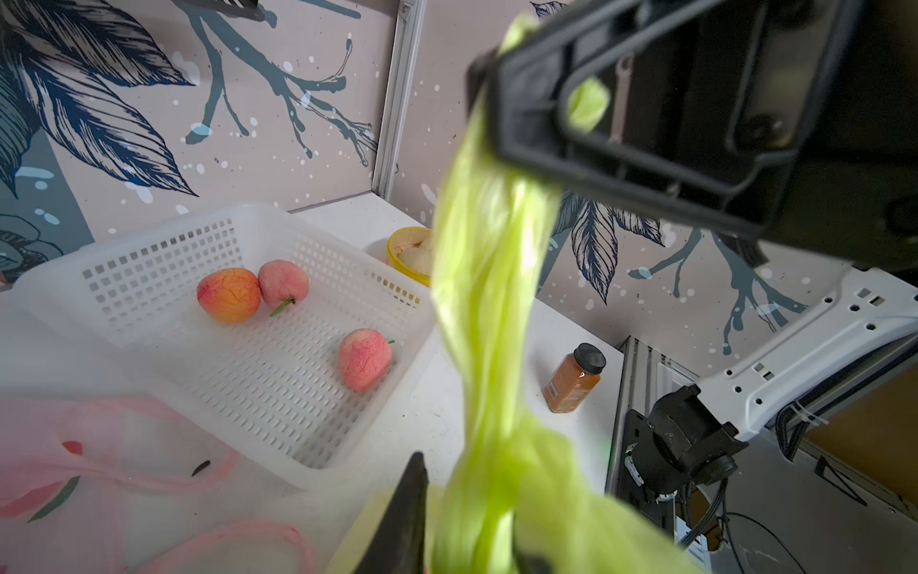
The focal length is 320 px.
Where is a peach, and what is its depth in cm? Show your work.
Position in the image: (227, 290)
Opposite edges: (224, 269), (233, 322)
Size in pixels = sqrt((233 - 224)^2 + (322 - 269)^2) = 54 px
Physical size: about 6.3 cm
Depth = focal length * physical size / size in pixels = 320 * 6.3 / 54 = 37.3 cm
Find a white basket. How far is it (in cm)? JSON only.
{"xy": [250, 377], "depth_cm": 38.2}
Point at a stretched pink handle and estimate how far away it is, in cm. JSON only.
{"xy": [244, 529], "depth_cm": 28.5}
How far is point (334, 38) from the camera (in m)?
0.632
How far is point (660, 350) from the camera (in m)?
0.705
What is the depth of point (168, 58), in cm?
44.7
